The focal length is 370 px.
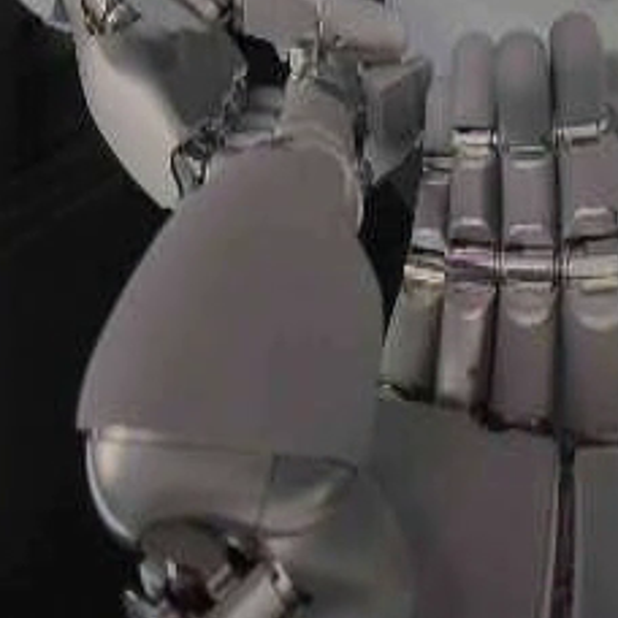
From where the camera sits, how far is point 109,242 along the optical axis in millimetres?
1072

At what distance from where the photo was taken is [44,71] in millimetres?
1269

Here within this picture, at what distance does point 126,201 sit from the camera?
1.14 m

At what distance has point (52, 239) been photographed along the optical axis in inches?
44.61

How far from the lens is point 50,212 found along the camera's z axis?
3.963 ft

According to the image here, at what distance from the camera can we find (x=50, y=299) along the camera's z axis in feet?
3.34

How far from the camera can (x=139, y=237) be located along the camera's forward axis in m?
1.06

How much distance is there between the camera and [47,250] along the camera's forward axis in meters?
1.12
